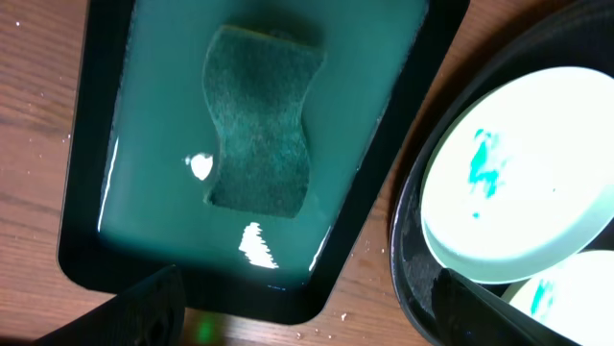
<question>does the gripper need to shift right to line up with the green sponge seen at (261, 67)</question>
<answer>No</answer>
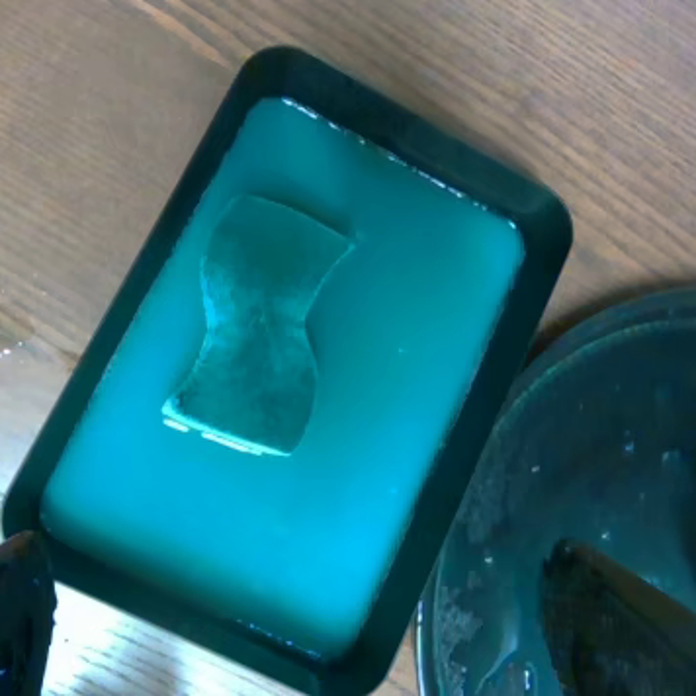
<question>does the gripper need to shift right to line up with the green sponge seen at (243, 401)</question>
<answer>No</answer>
